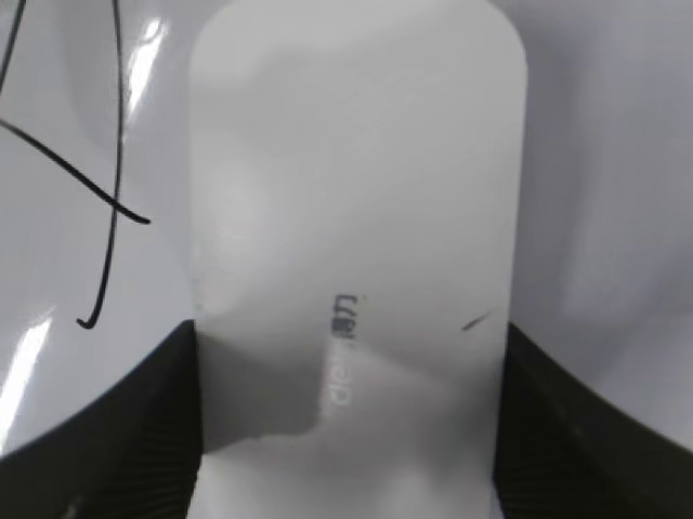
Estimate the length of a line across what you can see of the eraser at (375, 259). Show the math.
Real size ≈ 5.8 cm
Edge pixels: (193, 259), (512, 259)
Apparent size = 512 - 193 = 319 px
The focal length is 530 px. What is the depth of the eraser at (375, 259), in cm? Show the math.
Distance = focal length * real size / apparent size = 530 * 5.8 / 319 = 9.6 cm
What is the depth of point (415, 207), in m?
0.092
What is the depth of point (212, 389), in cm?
10.5
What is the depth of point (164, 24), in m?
0.124
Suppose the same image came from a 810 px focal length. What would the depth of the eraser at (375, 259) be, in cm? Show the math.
Distance = focal length * real size / apparent size = 810 * 5.8 / 319 = 14.7 cm
